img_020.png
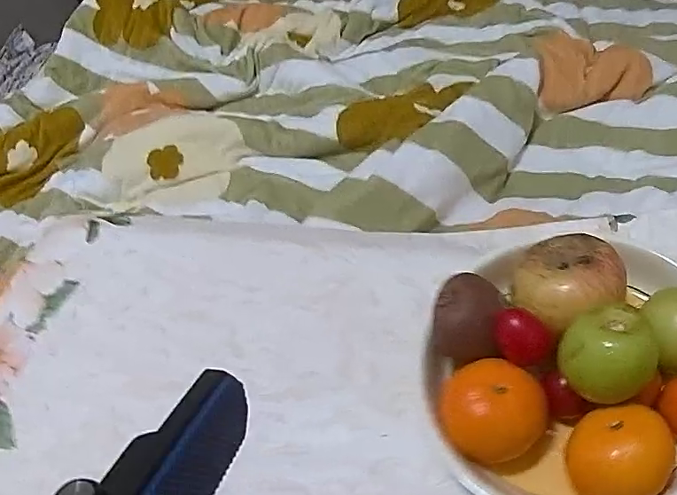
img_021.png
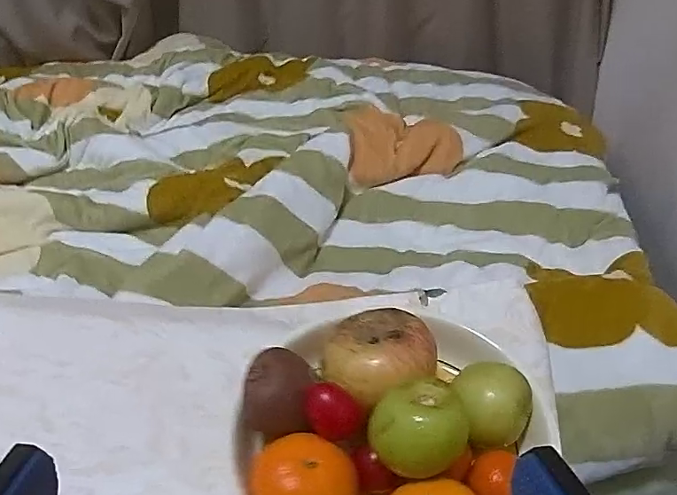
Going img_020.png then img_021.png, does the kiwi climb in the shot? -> no
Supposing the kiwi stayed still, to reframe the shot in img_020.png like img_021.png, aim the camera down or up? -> up
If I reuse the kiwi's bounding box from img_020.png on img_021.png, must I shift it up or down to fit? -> down
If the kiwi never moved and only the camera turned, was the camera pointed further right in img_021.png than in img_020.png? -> yes
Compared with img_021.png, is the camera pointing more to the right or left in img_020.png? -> left
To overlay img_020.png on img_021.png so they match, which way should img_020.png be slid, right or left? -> left
